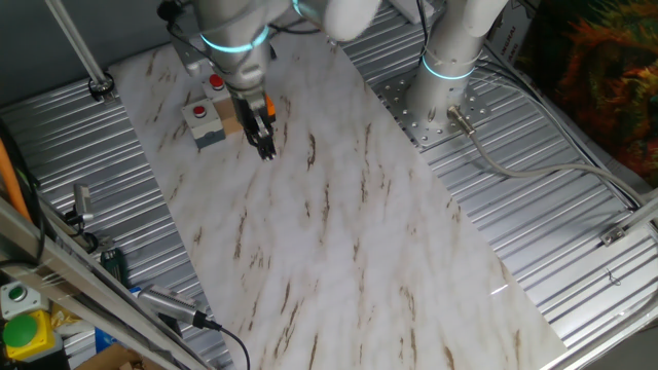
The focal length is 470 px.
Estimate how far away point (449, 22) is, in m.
0.97
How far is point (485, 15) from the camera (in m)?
0.93
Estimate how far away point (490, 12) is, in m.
0.93
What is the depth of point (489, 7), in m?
0.91
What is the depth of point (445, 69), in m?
1.07
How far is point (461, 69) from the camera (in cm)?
106.6
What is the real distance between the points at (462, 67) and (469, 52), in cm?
4.3
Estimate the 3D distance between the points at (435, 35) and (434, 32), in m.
0.007
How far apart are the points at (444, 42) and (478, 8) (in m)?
0.12
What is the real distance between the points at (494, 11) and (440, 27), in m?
0.11
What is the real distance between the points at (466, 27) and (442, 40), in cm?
6.9
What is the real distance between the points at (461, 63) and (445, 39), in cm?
7.3
